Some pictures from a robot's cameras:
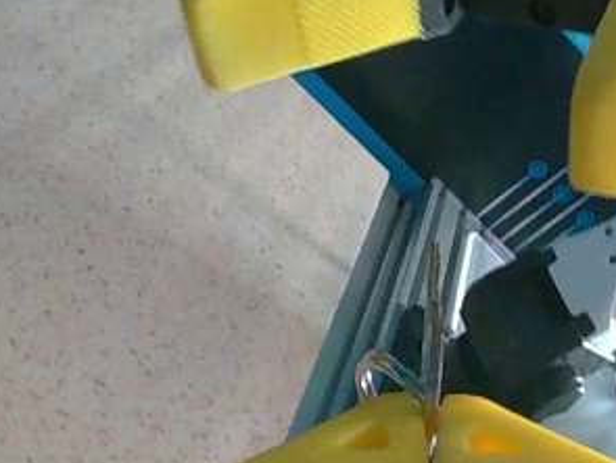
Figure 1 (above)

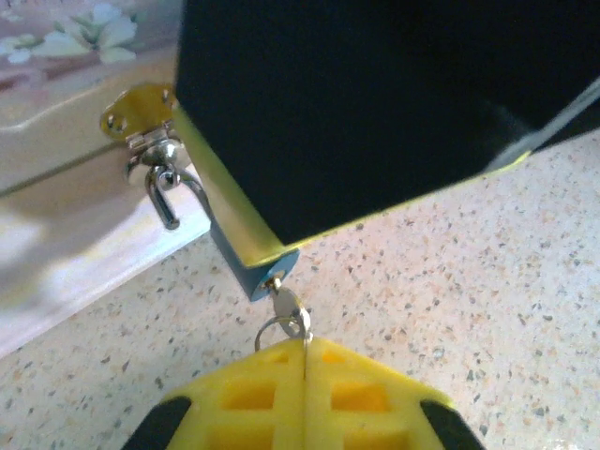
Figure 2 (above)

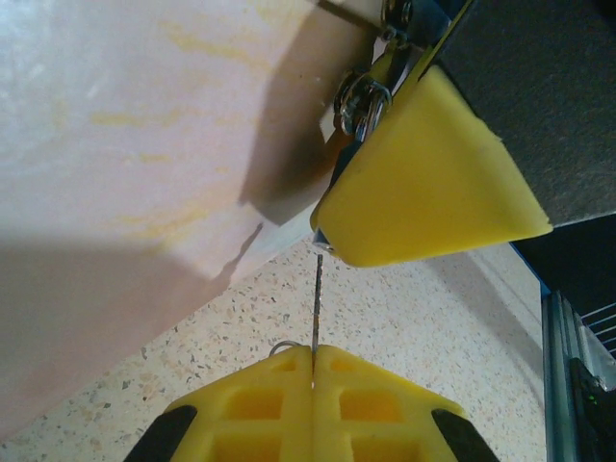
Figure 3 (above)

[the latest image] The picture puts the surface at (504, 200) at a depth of 2.6 inches.
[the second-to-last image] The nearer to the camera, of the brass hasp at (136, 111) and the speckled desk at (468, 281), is the brass hasp.
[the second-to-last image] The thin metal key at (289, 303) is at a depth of 4.0 inches.
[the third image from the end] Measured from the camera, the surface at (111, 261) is 18.5 inches away.
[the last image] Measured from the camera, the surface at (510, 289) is 19.8 inches away.
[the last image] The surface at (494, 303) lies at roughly 17.0 inches from the camera.
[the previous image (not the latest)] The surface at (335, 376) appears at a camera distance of 2.8 inches.
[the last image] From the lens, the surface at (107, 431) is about 4.9 inches away.
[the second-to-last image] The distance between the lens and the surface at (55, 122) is 3.3 inches.
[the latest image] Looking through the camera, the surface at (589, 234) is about 25.1 inches away.
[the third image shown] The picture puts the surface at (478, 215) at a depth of 2.7 inches.
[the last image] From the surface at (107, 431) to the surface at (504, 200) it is 5.4 inches.
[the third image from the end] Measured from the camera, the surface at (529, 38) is 28.7 inches away.
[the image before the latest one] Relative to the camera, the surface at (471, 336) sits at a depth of 5.7 inches.
